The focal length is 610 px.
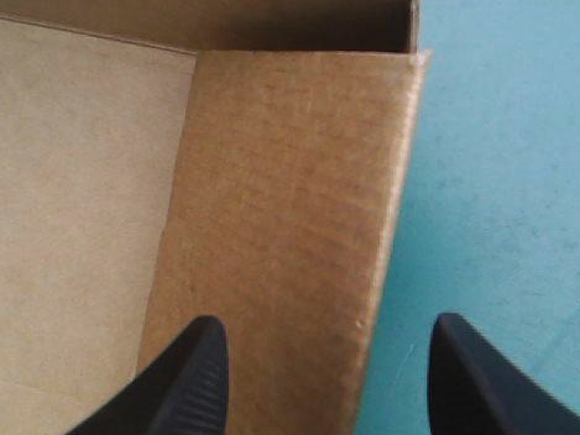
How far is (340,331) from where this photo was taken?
0.121 meters

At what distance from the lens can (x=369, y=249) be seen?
11.6 cm

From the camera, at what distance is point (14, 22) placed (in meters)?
0.242

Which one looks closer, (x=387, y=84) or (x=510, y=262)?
(x=387, y=84)

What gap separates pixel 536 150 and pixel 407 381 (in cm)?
9.8

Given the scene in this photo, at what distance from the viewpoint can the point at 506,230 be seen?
0.733 feet

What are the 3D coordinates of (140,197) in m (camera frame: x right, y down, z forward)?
(-0.058, -0.008, 0.239)

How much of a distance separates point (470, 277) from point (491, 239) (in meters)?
0.016

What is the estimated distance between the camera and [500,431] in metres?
0.080

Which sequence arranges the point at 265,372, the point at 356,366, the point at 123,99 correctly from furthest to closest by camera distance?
the point at 123,99
the point at 265,372
the point at 356,366

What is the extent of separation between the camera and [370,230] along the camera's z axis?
0.116m

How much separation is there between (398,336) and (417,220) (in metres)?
0.044

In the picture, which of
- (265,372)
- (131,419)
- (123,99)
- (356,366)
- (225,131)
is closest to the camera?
(131,419)

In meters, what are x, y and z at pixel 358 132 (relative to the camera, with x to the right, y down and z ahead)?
(0.014, -0.017, 0.124)

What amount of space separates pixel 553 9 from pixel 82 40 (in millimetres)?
177

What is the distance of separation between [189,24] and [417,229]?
10.8 centimetres

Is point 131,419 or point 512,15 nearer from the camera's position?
point 131,419

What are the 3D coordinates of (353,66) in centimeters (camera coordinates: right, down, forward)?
(1.3, -3.2, 12.9)

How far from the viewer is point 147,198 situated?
0.784 ft

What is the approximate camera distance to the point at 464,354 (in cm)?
9.9

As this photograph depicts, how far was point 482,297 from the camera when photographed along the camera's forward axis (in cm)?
22.5

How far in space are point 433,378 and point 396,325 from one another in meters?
0.117

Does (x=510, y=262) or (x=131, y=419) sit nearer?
(x=131, y=419)
